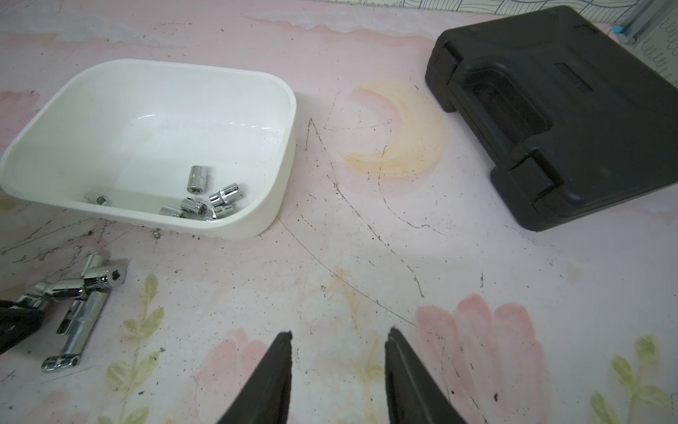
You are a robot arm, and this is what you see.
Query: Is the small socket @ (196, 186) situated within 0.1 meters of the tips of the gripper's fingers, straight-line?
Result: nope
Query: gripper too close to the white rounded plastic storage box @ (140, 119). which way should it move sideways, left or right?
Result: right
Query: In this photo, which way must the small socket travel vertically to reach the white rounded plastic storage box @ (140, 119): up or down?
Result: up
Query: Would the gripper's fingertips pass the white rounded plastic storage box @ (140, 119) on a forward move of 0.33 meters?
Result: yep
